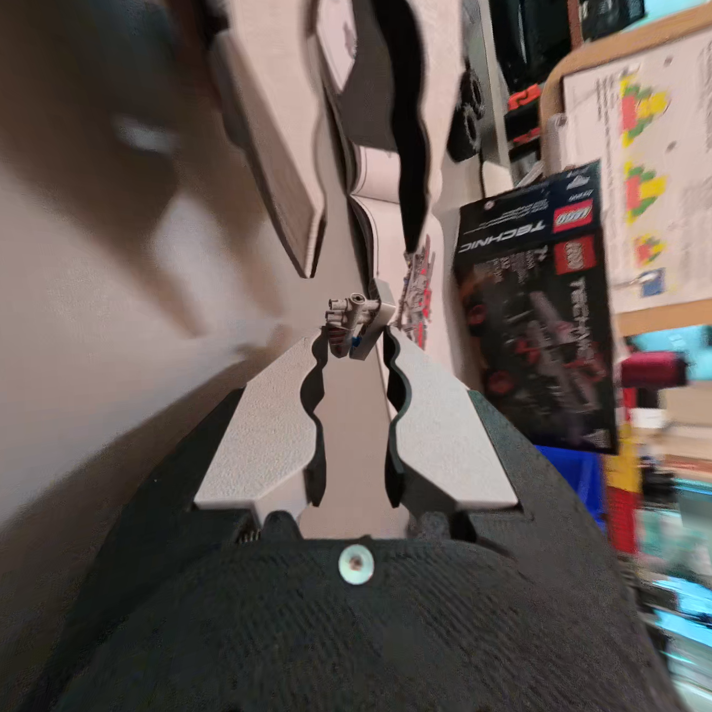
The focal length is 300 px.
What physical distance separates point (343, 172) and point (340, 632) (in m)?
0.255

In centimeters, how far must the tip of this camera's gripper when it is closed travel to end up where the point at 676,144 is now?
46.7

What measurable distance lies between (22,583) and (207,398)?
81 millimetres

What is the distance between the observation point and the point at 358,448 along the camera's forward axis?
22.4 centimetres

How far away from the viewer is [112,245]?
121mm

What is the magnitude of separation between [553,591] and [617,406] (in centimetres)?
37.3

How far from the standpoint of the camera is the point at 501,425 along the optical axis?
0.081 metres

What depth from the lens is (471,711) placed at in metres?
0.037

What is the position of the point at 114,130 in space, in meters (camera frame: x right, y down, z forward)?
(-0.100, -0.093, 0.123)

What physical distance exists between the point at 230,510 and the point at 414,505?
42mm

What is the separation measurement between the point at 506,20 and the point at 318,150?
2.232 m

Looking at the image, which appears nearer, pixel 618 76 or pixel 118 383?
pixel 118 383

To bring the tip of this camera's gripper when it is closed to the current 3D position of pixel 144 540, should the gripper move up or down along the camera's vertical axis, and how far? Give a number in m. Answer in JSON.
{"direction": "down", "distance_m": 0.049}

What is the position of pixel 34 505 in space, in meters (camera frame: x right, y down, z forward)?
(-0.110, 0.051, 0.102)

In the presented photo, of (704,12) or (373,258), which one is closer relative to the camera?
(373,258)

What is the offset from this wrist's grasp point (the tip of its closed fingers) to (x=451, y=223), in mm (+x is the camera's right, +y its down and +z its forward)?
(116, -147, 210)

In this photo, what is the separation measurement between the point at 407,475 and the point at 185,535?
4.7cm

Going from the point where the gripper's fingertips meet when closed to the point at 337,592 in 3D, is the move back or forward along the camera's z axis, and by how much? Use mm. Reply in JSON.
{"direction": "back", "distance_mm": 106}

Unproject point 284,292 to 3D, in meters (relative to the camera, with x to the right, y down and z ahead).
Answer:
(-0.043, -0.039, 0.181)

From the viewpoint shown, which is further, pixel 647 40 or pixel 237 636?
pixel 647 40

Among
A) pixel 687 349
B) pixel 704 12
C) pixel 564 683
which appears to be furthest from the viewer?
pixel 687 349

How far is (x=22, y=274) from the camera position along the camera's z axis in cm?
10.2

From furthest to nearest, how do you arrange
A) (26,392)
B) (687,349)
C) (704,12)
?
(687,349)
(704,12)
(26,392)

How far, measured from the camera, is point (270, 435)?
3.05 inches

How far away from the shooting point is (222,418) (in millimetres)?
82

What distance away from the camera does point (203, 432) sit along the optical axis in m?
0.078

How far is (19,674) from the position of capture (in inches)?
3.84
